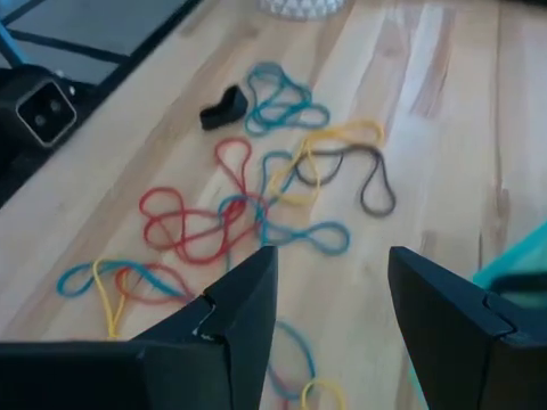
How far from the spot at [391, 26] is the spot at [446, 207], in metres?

Somewhere around 0.270 metres.

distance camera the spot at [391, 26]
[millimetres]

The depth is 443 millimetres.

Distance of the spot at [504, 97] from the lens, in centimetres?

That's 36.6 centimetres.

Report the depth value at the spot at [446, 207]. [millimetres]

Roughly 291 millimetres.

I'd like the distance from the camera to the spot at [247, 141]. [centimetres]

About 33.8 centimetres.

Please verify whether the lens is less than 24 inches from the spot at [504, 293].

Yes.

